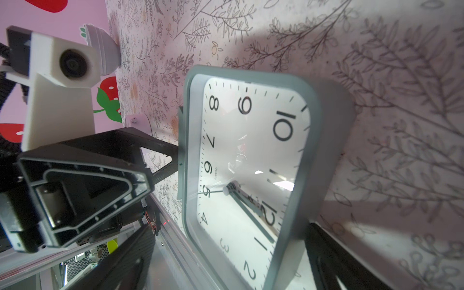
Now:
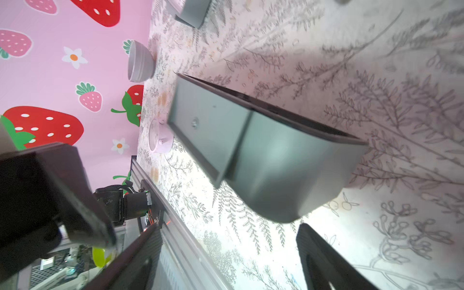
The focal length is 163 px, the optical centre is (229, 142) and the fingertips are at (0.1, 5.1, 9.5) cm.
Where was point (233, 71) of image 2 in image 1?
[194, 46]
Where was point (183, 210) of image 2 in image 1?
[174, 213]
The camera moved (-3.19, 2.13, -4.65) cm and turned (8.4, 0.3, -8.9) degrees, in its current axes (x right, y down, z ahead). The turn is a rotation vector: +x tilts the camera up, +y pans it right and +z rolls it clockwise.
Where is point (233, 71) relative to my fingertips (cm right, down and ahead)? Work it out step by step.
Match in image 1: (194, 46)
Lens distortion: small
With the camera's turn undone = (194, 46) rotated by (-8.4, -0.3, 8.9) degrees = (208, 72)
Parallax in x = 208 - 233 = -25 px
Pixels from centre = 208 - 229 = -21 px
Depth = (focal length · move right - pixels from centre · move ahead) / parallax = (163 · (-3.19) - (-21) · (-4.65)) / (-25) = (-519.97 - 97.65) / (-25) = -617.62 / (-25) = 24.7 cm
Right of the camera ≈ 0.6 cm
Down from the camera ≈ -10.1 cm
Offset = (right, down, depth) - fingertips = (0.6, -10.1, 24.7) - (0.1, 5.1, 9.5) = (0.5, -15.2, 15.2) cm
Between the fingers? no
